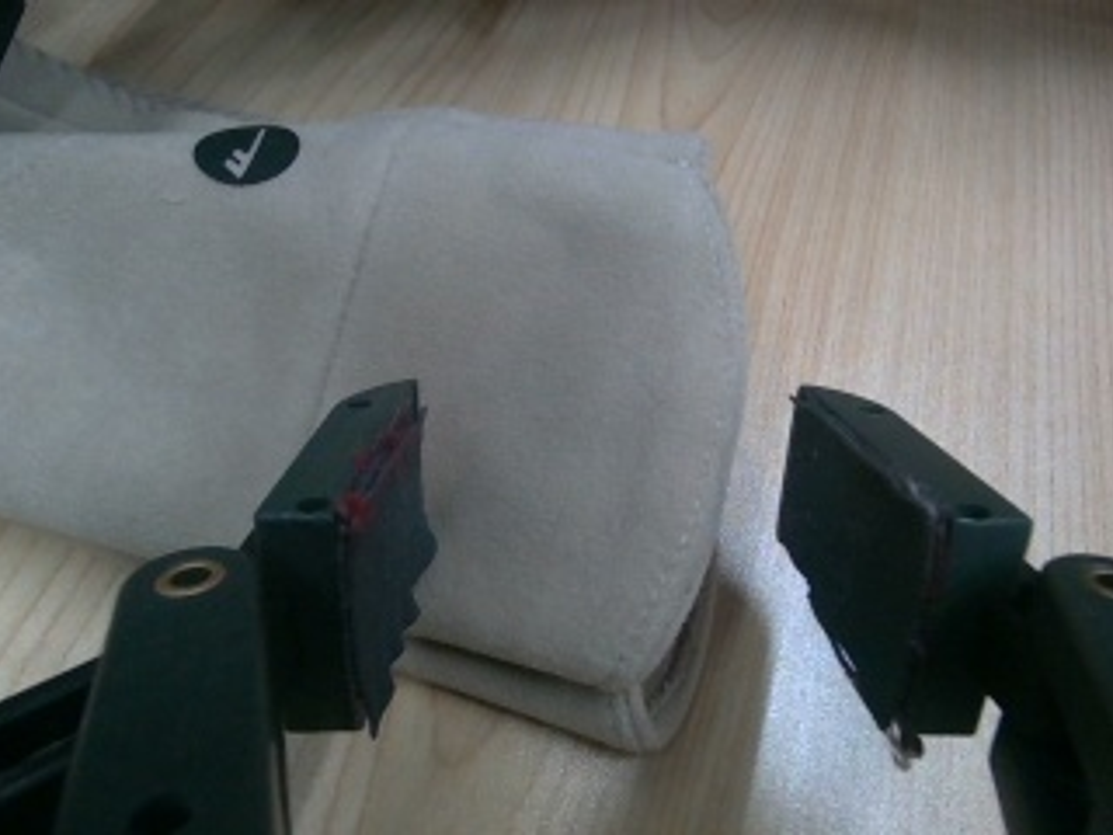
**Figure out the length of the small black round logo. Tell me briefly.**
It comes to about 0.5in.

